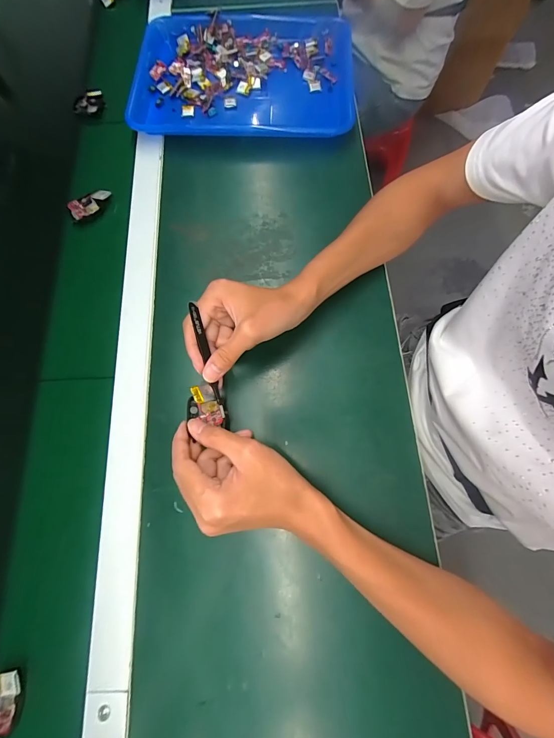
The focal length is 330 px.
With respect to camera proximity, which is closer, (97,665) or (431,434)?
(97,665)

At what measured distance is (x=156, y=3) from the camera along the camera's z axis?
54.5 centimetres

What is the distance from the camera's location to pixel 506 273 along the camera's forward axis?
332 millimetres

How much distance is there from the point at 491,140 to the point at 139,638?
58.8 centimetres

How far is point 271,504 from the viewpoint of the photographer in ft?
0.933

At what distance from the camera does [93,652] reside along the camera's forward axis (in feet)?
1.116

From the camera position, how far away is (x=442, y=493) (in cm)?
50.0

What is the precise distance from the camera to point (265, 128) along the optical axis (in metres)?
0.431

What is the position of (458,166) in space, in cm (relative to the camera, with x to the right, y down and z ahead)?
(20.7, -23.5, 35.2)

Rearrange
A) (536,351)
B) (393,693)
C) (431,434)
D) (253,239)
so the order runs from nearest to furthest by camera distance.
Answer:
(536,351) < (393,693) < (253,239) < (431,434)

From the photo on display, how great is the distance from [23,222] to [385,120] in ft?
3.865

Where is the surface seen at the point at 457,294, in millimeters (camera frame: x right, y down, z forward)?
(634, -272, 1132)

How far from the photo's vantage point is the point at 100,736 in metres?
0.324

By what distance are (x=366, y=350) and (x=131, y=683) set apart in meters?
0.399

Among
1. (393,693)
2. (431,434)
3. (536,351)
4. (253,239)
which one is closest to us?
(536,351)

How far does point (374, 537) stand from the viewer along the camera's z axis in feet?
1.014

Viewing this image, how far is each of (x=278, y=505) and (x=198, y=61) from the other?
0.654m

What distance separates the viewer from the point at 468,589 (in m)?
0.315

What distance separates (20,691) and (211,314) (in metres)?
0.380

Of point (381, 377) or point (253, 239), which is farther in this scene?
point (253, 239)

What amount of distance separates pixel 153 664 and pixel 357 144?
653mm

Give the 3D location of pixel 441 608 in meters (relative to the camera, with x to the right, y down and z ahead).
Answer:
(0.133, 0.189, 0.289)

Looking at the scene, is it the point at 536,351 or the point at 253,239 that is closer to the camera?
the point at 536,351
